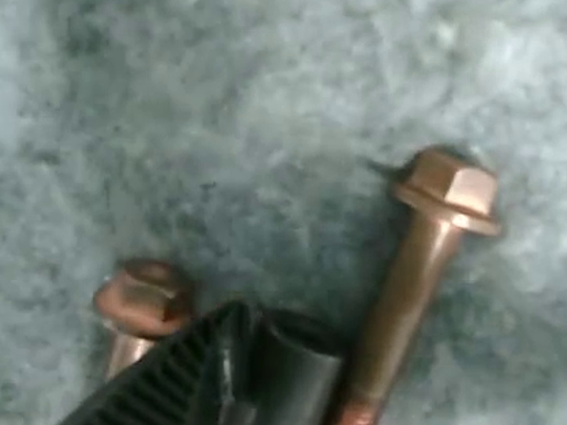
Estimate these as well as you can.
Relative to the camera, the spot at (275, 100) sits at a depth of 11 cm.
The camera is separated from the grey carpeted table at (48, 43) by 12 cm.
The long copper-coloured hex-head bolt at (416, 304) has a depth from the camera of 11 cm.
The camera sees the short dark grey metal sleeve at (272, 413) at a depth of 11 cm.
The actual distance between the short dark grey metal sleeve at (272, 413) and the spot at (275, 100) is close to 6 cm.
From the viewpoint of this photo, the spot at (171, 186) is 12 cm away.
